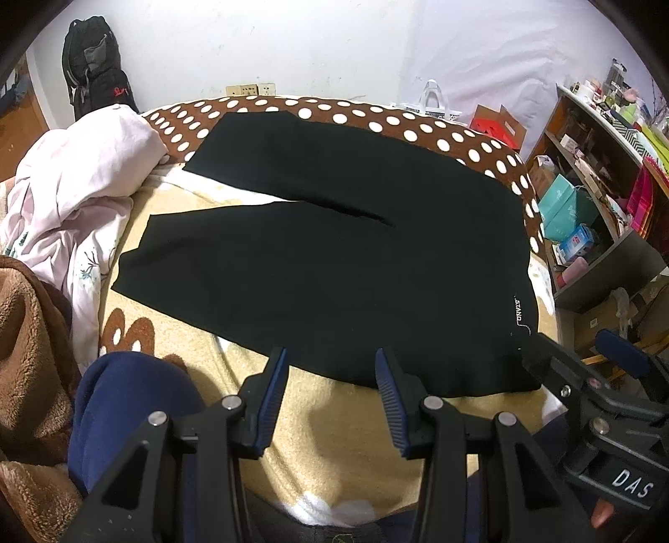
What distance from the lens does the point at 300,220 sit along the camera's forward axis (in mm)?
327

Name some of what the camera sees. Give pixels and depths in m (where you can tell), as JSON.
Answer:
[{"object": "brown polka dot blanket", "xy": [376, 121], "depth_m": 0.401}, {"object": "crumpled pink duvet", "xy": [80, 180]}, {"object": "cluttered shelf", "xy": [594, 176]}, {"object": "black pants", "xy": [335, 251], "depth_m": 0.309}, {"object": "bed", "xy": [335, 439], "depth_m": 0.226}]

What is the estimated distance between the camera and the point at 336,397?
245mm

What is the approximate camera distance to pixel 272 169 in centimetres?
35.9

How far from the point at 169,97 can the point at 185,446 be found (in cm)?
164.6

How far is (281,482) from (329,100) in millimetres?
621

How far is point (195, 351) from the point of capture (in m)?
0.26

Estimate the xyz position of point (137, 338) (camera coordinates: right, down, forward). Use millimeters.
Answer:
(-250, 67, 260)

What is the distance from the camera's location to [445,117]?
726 millimetres

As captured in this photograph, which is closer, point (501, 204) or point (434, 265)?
point (434, 265)

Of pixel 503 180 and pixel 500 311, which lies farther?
pixel 503 180

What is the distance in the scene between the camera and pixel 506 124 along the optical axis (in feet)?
2.35

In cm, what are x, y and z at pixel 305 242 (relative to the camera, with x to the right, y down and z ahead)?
(-3.1, -5.5, 31.4)

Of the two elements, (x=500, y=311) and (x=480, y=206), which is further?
(x=480, y=206)

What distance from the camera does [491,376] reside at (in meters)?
0.25

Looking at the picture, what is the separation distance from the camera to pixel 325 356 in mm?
256

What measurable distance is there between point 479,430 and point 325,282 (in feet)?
0.79

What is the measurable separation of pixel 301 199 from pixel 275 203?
0.04 m
